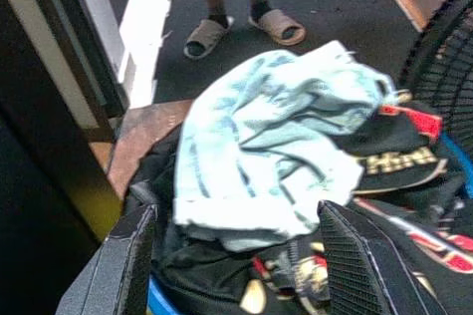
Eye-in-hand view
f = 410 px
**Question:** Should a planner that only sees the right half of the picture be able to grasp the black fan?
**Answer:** yes

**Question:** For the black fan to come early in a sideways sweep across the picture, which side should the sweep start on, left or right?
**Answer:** right

